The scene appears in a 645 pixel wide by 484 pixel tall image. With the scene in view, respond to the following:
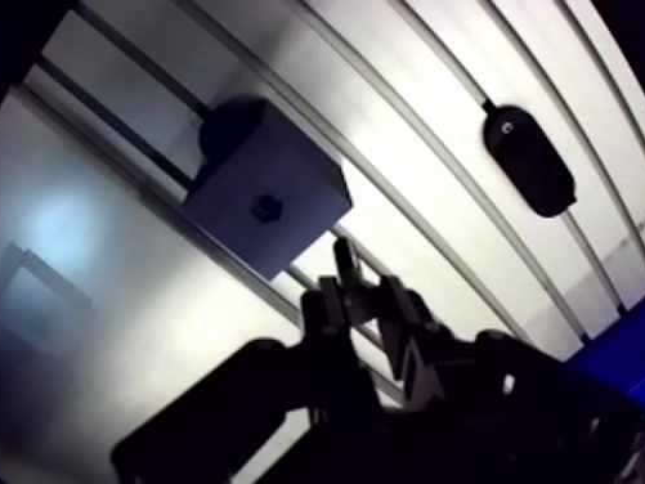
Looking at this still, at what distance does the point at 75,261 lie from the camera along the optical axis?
367 mm

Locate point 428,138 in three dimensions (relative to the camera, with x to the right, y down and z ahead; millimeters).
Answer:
(80, -77, 359)

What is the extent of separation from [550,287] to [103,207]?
1.301 feet

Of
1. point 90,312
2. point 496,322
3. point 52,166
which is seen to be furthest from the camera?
point 496,322

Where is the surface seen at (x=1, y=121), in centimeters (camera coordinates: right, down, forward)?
(-23.7, -9.2, 30.5)

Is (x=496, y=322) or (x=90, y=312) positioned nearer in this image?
(x=90, y=312)

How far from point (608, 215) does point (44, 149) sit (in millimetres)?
470

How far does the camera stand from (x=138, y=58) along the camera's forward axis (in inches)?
12.36

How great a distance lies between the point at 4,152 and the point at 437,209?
0.34 m

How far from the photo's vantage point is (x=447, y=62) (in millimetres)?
332

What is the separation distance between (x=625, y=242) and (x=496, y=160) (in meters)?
0.17

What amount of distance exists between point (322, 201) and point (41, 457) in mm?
481

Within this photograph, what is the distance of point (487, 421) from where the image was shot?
0.302 feet

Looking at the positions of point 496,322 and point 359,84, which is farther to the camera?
point 496,322

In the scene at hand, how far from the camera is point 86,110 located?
32.3 centimetres

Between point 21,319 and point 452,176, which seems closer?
point 452,176

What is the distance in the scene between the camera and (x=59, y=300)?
0.38 metres

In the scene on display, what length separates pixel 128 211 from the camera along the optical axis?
35.0cm

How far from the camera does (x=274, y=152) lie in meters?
0.28

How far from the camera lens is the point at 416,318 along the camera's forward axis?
148 millimetres

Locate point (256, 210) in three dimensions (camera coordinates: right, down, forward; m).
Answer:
(-0.040, -0.019, 0.297)

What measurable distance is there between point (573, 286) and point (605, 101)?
0.571 ft

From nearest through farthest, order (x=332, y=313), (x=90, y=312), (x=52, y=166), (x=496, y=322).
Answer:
(x=332, y=313), (x=52, y=166), (x=90, y=312), (x=496, y=322)
